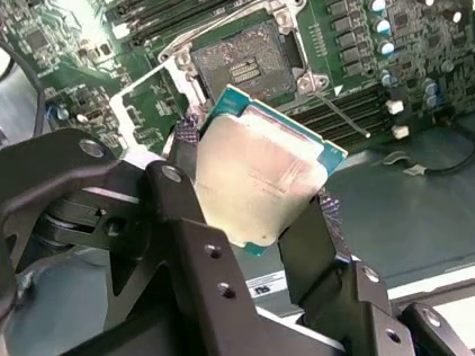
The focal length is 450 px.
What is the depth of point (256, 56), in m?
0.30
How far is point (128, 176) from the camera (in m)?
0.11
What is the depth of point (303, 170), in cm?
14.3
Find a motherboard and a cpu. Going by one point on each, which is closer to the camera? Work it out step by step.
Motherboard: pixel (83, 1), depth: about 28.4 cm
Cpu: pixel (257, 175), depth: about 14.4 cm
Compare the depths: 14.4 < 28.4
Answer: cpu
